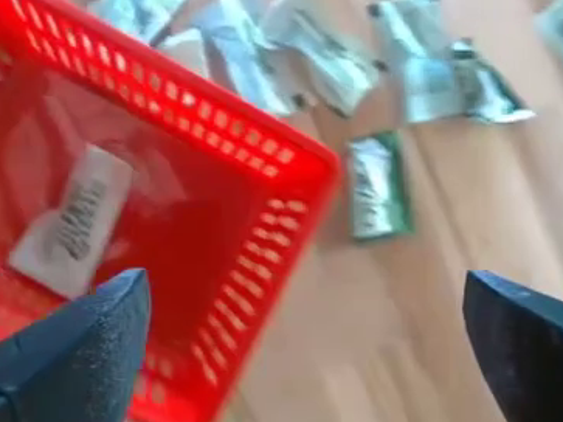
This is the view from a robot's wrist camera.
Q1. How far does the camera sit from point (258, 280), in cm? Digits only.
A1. 19.0

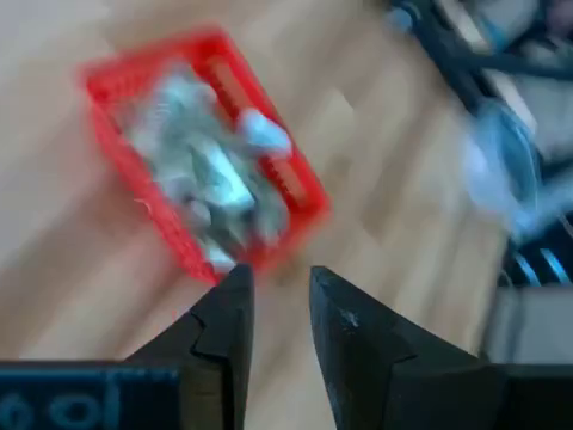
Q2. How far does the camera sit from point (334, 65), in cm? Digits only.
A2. 44.4

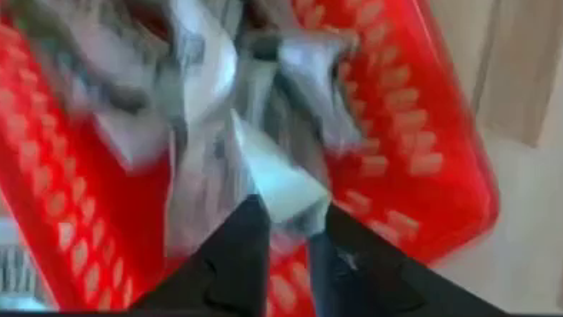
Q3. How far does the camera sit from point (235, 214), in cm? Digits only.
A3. 9.4

